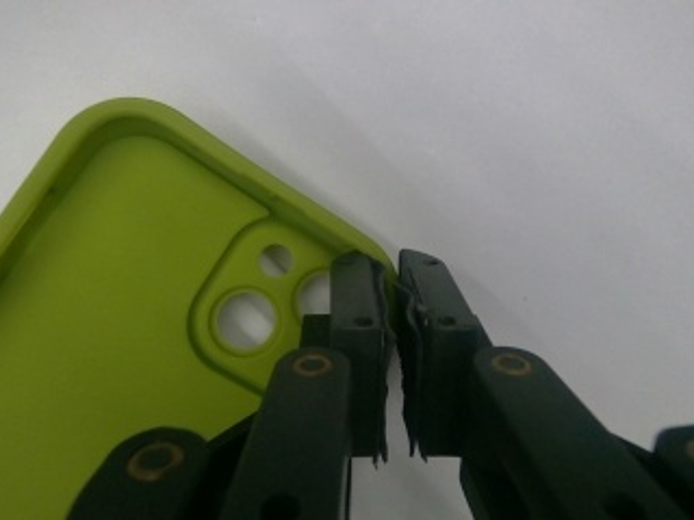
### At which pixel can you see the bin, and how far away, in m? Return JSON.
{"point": null, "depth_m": null}

### need distance point x=79, y=48 to point x=499, y=278
[m] Return JSON.
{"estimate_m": 0.121}

### At which pixel can you see the case, and how far away, in m? Return JSON.
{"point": [105, 326], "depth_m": 0.084}

